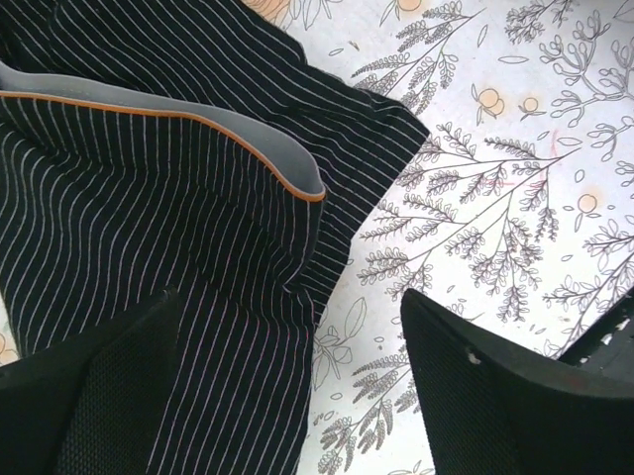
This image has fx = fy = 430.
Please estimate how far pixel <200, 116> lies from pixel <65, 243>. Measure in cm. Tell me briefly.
I get 7.6 centimetres.
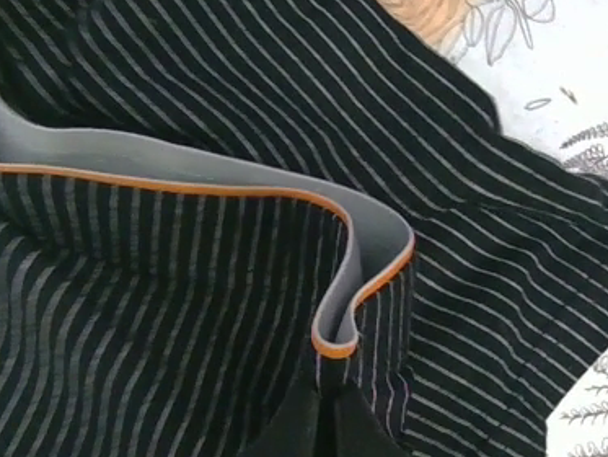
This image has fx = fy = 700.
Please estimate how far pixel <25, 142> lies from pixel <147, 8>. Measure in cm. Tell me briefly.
I get 4.9 centimetres.
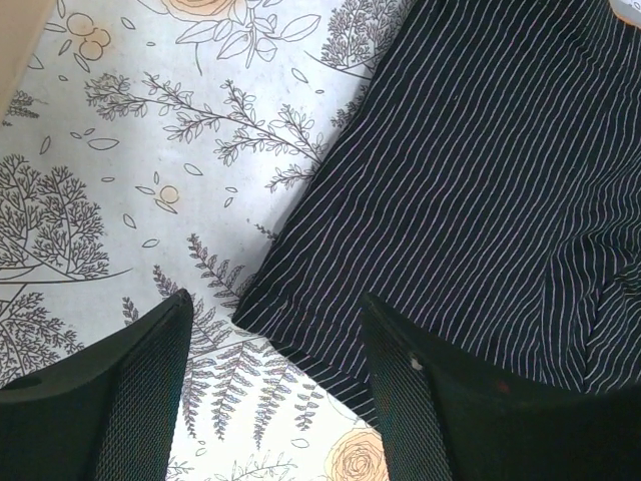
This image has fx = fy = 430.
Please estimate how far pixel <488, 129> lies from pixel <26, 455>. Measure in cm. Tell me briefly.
I get 22.0 centimetres.
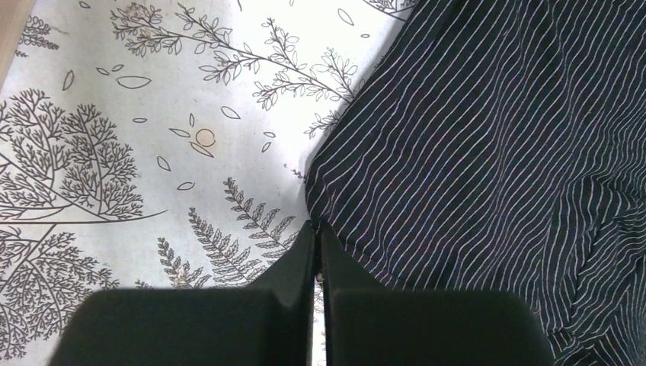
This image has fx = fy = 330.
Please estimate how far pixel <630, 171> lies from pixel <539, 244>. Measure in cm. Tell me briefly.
I get 7.2 centimetres.
